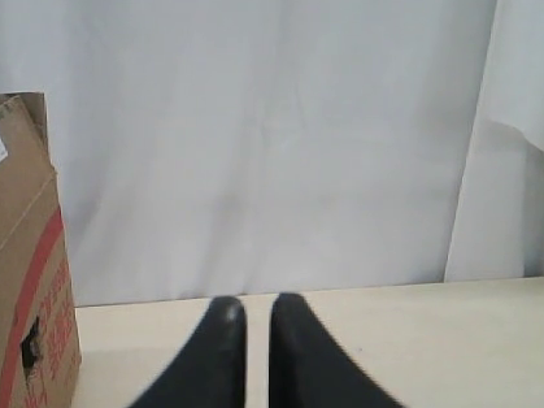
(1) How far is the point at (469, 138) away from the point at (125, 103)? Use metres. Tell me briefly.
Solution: Estimated: 0.365 meters.
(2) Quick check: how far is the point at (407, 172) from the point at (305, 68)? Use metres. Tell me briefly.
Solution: Around 0.166 meters, point to point.
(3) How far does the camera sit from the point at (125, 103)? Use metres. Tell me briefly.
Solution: That's 0.600 meters.
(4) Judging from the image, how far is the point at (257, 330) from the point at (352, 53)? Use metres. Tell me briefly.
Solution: ~0.292 meters
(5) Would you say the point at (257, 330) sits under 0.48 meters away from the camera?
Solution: No.
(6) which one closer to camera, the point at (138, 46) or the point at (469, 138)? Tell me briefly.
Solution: The point at (138, 46) is nearer the lens.
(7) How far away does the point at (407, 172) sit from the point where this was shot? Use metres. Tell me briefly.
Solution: 0.700 meters, roughly.
